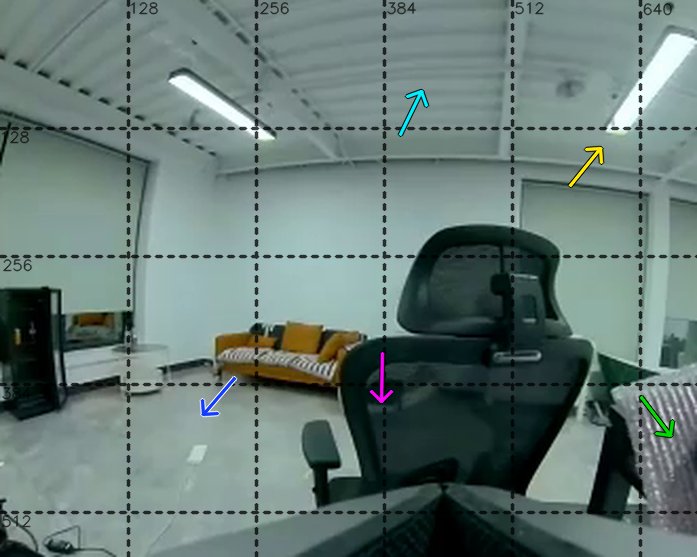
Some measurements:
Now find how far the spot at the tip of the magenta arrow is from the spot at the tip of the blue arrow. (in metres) 2.74 m
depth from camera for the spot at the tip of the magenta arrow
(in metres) 0.47 m
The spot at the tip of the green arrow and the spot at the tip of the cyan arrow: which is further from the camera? the spot at the tip of the cyan arrow
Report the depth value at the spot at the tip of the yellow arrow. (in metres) 2.71 m
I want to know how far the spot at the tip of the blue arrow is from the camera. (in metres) 2.65 m
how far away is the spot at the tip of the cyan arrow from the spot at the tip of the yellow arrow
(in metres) 2.06 m
